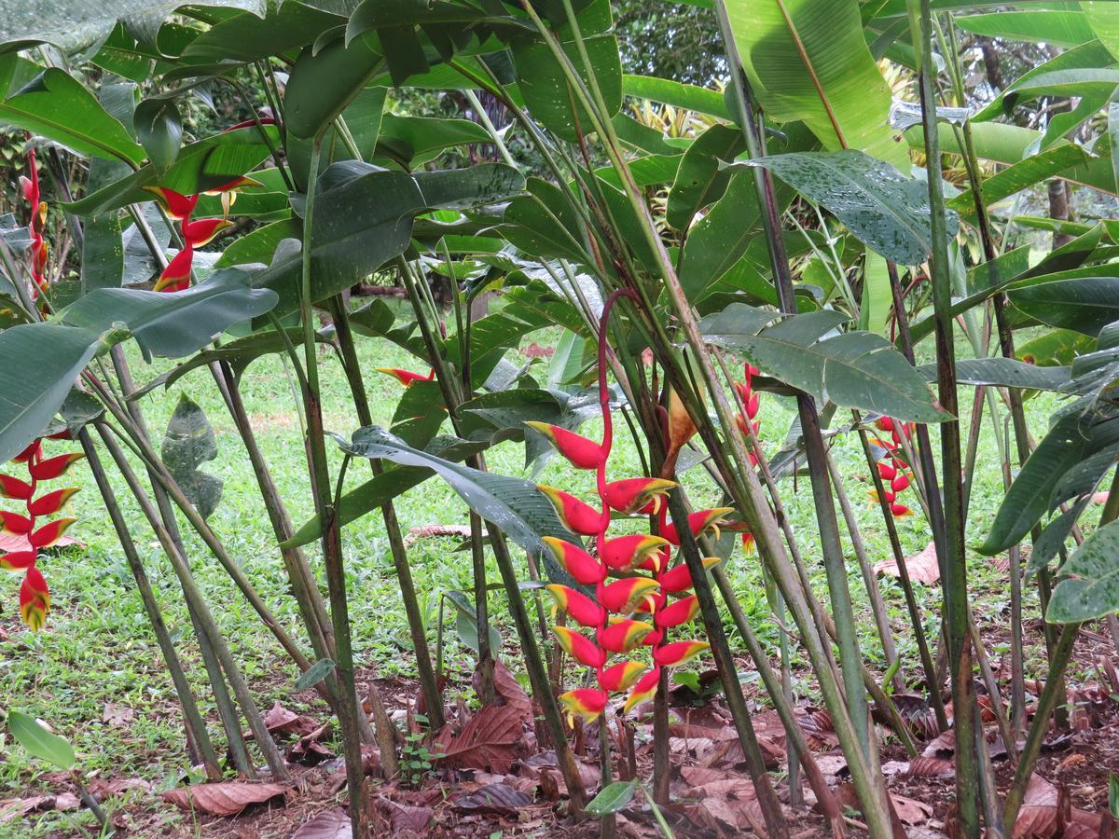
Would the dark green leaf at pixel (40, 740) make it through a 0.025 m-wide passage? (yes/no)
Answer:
No.
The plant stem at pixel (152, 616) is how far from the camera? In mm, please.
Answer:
2392 mm.
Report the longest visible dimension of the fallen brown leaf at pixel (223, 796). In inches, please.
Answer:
8.3 in.
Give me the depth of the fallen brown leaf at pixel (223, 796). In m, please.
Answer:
2.351 m.
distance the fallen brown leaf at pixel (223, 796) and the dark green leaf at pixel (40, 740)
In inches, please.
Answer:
21.2 in.
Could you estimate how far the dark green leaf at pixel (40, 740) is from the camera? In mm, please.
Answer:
1876 mm.
